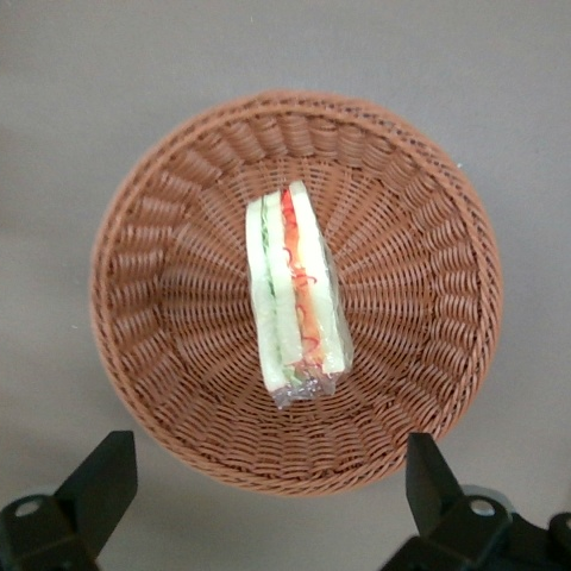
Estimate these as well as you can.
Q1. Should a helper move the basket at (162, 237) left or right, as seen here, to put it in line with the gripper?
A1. right

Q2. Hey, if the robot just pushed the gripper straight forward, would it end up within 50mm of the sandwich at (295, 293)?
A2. Yes

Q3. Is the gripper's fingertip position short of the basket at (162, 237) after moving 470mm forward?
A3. No

